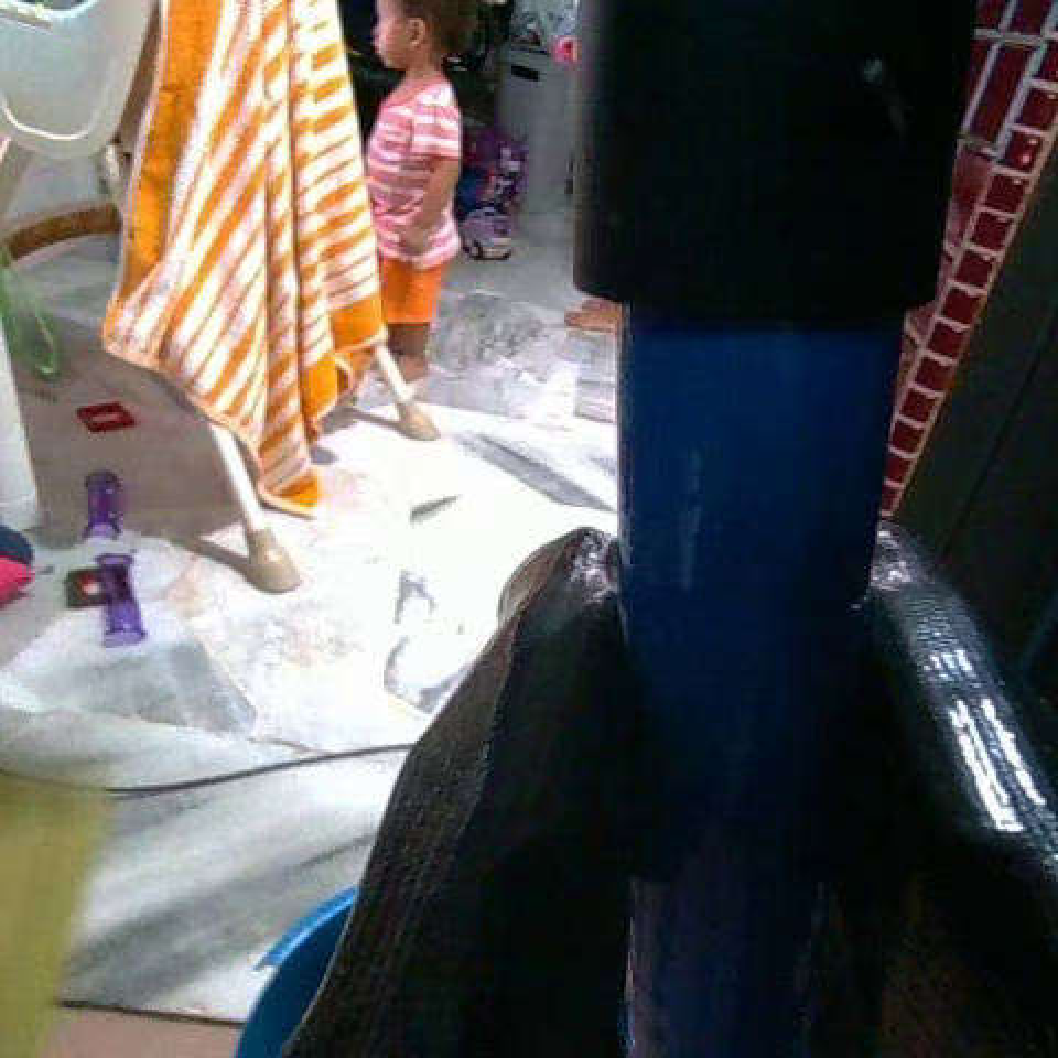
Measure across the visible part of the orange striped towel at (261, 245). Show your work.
Physical size: about 33.5 cm
Edges: (125, 220), (374, 267)
Apparent size = sqrt((374 - 125)^2 + (267 - 220)^2) = 253 px
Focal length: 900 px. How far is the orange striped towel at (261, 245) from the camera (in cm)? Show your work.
Distance from the camera = focal length * physical size / apparent size = 900 * 33.5 / 253 = 119.2 cm
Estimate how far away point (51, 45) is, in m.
1.056
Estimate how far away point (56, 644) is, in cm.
110.2
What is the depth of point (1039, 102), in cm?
41.1
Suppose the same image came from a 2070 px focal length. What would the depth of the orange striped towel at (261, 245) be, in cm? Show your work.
Distance from the camera = focal length * physical size / apparent size = 2070 * 33.5 / 253 = 274.1 cm
